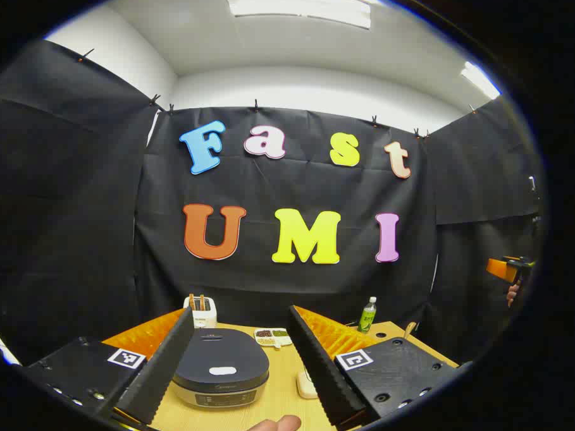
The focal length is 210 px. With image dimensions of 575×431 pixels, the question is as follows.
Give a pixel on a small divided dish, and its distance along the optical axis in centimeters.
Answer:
(272, 336), 68.7 centimeters

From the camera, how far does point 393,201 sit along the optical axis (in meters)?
1.06

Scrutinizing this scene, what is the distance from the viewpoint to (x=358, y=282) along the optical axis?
0.97 m

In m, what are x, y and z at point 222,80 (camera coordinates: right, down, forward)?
(-0.560, -1.563, 1.513)

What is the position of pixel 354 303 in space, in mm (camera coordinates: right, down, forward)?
(383, 521, 952)

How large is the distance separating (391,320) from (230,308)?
962 mm

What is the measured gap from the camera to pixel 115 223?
674 mm

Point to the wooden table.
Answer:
[282, 403]

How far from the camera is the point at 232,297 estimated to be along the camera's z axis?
0.87 m

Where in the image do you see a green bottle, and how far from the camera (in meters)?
[366, 315], 0.723 meters

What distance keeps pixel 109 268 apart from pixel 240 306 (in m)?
0.67

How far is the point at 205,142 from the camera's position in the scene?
964 millimetres

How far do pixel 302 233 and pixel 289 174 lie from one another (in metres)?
0.34

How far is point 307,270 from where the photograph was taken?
95.7 cm

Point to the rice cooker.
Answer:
(222, 375)

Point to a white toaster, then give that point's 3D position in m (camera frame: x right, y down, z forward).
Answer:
(202, 310), at (-0.295, 0.394, 0.602)

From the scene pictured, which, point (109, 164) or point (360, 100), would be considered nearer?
point (109, 164)

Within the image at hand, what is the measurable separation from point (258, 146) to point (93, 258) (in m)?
1.03

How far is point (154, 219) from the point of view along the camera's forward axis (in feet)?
2.74

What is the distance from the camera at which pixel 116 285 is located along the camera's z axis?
63.9 cm

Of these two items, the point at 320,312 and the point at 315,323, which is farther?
the point at 320,312
